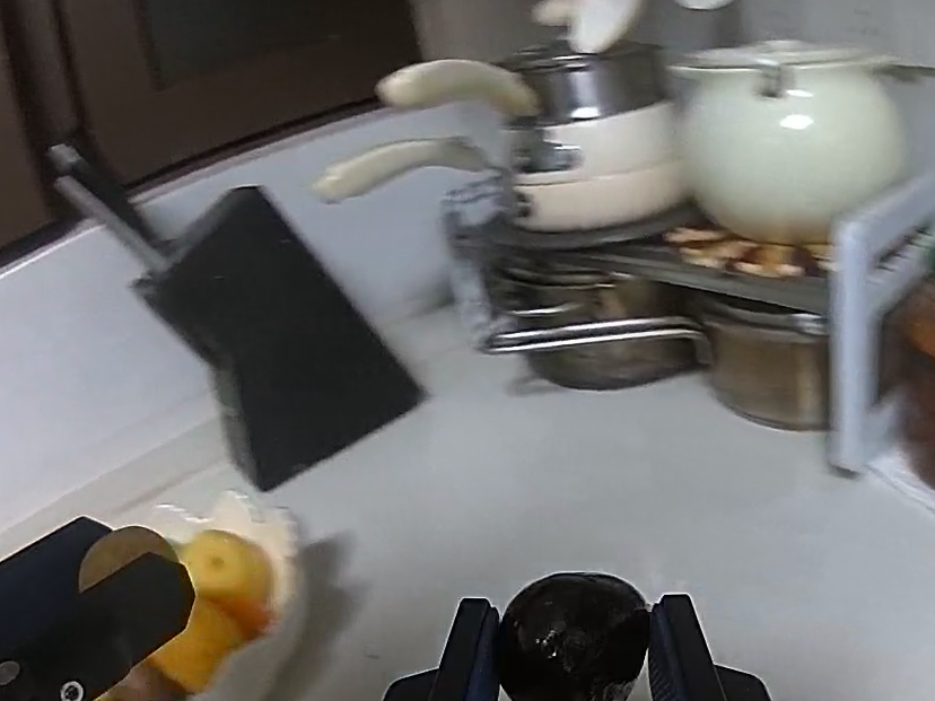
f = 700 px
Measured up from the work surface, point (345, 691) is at 0 in.
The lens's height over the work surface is 11 in.
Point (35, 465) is 3 in above the work surface.
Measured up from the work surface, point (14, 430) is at 5 in.
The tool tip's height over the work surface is 7 in.
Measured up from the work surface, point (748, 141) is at 8 in.
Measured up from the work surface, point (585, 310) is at 3 in.
